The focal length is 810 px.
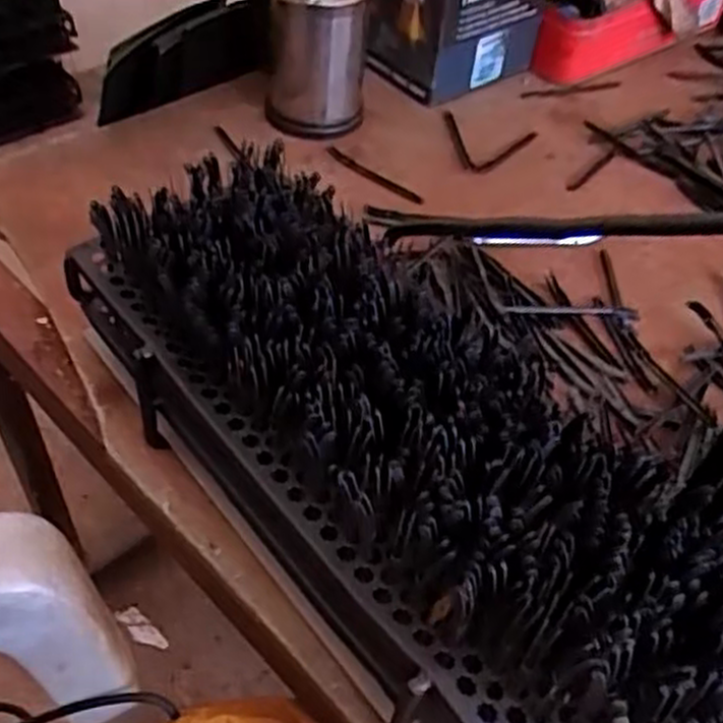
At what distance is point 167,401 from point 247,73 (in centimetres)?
42.2

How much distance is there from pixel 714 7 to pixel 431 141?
0.36 m

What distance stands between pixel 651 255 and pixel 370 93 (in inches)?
11.31

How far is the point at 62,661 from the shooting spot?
1.210 feet

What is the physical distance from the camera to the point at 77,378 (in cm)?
49.8

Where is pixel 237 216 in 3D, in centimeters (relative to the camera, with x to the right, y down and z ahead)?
(-6.5, -7.2, 42.2)

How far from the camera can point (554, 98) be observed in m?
0.79

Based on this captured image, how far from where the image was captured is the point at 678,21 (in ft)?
2.68

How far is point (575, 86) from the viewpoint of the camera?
794mm

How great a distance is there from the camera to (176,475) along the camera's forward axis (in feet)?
1.45

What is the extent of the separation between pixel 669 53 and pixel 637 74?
0.05 meters

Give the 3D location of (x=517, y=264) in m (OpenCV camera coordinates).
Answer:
(0.108, -0.066, 0.598)

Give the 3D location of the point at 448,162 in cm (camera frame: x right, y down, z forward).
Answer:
(6.9, -16.2, 70.2)

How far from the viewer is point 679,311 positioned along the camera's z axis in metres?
0.58

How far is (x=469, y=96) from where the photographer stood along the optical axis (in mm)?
767

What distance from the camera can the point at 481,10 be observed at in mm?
715
